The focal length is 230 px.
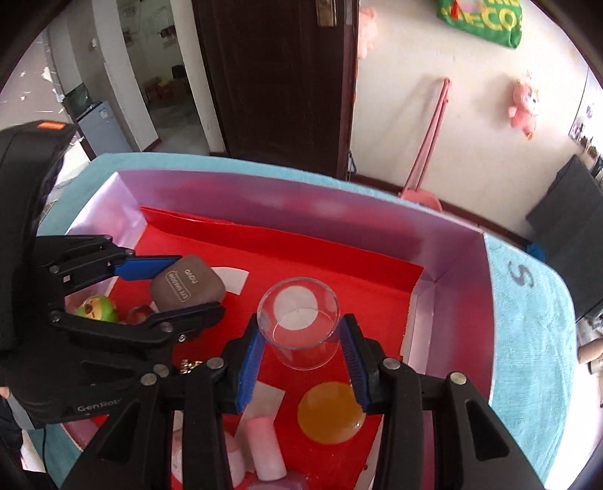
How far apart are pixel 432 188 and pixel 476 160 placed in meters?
0.302

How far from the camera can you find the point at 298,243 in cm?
15.1

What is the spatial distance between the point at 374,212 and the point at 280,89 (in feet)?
2.713

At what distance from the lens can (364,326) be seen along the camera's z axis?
140 millimetres

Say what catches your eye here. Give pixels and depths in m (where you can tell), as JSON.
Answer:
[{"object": "clear plastic cup", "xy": [300, 324]}, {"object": "orange translucent disc", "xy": [330, 413], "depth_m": 0.102}]

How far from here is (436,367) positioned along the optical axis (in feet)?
0.367

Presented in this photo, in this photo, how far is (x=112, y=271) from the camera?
4.53 inches

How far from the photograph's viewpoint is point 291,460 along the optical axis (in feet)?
0.331

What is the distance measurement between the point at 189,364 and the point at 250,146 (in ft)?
3.841

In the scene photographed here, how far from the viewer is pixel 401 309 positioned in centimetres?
14.2

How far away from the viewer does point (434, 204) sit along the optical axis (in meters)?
1.050

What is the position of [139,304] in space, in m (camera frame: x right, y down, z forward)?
(-0.138, 0.037, 0.158)

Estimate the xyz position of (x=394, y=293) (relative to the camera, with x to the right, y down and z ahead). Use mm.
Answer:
(62, 21, 147)

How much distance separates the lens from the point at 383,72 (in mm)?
647

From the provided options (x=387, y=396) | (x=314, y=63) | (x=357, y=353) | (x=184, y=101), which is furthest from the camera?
(x=184, y=101)

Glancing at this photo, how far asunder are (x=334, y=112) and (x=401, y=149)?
0.465 m

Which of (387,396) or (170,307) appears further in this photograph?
(170,307)

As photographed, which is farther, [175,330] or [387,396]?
[175,330]
